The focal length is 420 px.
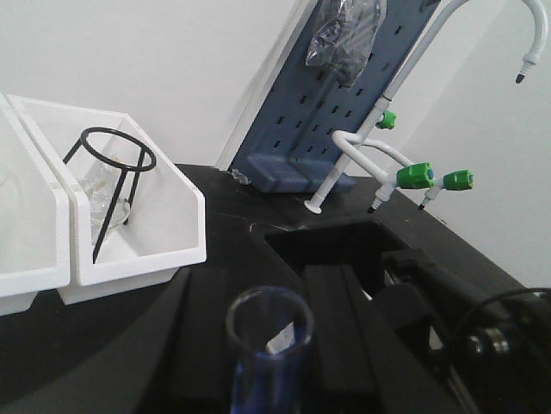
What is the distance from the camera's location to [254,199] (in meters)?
0.832

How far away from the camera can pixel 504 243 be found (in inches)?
48.07

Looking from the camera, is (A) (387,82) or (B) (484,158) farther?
(B) (484,158)

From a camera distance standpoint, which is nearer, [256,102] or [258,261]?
[258,261]

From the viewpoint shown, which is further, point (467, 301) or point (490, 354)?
point (467, 301)

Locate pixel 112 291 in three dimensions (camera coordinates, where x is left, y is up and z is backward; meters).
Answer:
(0.152, -0.105, -0.446)

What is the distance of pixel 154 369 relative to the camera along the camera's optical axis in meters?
0.077

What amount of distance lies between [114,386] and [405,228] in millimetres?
1144

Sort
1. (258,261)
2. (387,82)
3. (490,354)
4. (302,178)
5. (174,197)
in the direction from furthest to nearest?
(387,82) > (302,178) > (258,261) > (174,197) > (490,354)

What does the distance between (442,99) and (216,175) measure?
2.824ft

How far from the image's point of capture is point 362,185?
1.276 m

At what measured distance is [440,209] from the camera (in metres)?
1.345

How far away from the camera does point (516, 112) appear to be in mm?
1197

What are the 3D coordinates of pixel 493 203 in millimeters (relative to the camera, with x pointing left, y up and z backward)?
(-687, -38, -1240)

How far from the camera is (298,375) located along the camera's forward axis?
89mm

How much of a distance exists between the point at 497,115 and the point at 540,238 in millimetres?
364

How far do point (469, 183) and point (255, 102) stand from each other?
0.430 metres

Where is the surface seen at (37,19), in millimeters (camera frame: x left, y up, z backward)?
(254, 196, -495)

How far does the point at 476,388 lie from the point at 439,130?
1.192m

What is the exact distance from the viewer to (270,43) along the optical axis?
75.9 cm

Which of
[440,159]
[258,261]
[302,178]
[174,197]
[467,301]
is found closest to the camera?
[467,301]

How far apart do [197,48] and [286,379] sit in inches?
25.19

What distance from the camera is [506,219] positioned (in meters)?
1.219
